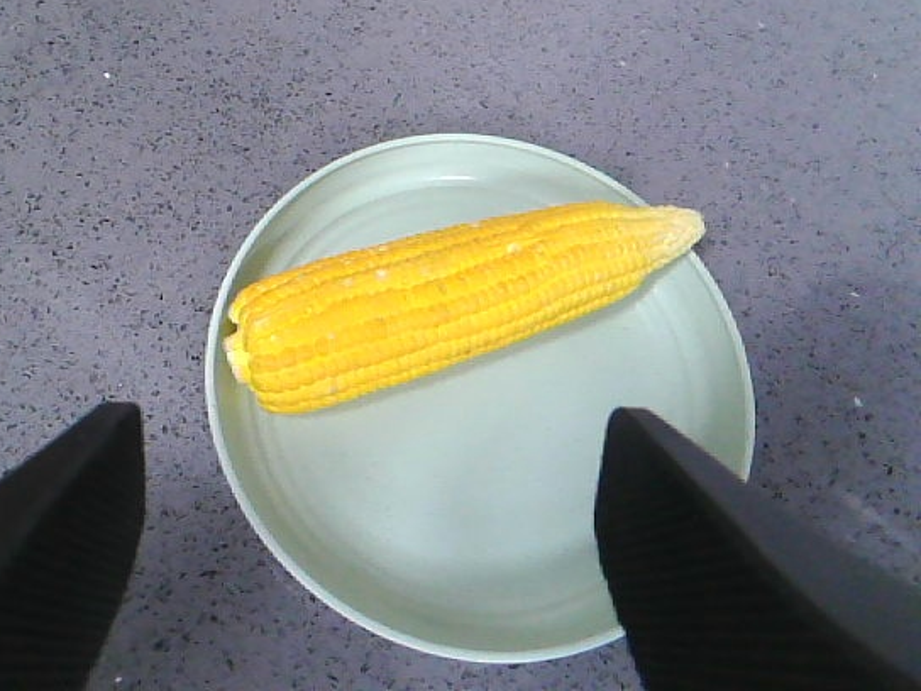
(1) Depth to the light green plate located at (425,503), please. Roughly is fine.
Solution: The depth is 29 cm.
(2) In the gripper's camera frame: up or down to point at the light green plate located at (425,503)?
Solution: Down, as the camera sees it.
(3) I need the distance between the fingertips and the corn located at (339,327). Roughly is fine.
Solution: Looks like 15 cm.
